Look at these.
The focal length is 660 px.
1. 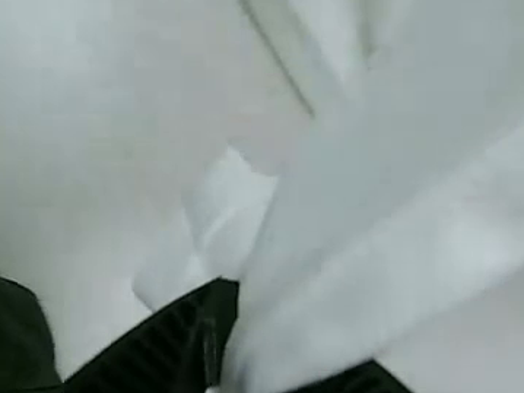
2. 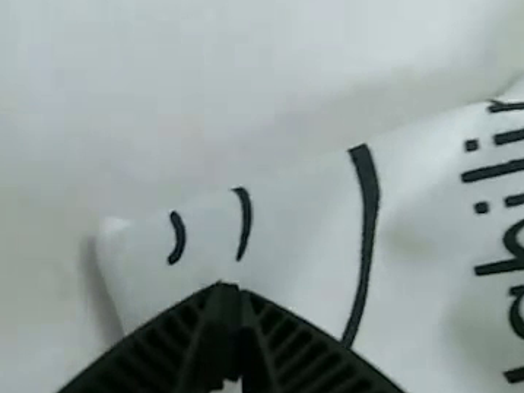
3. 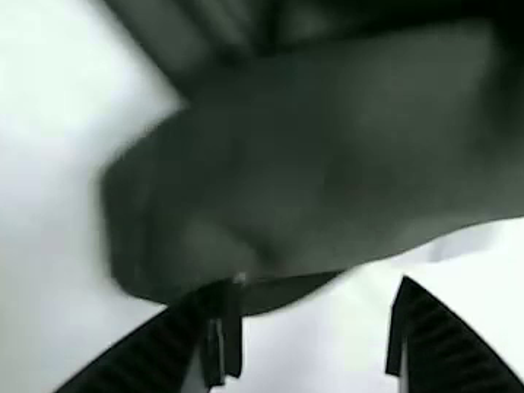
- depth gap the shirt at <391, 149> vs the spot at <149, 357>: 2.2 centimeters.
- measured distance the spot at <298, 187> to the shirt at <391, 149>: 2.0 centimeters.
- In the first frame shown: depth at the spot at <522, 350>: 23.3 centimeters.
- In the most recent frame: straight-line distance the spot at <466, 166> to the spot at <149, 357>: 7.2 centimeters.
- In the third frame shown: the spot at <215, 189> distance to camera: 13.5 centimeters.
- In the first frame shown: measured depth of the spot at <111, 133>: 26.1 centimeters.
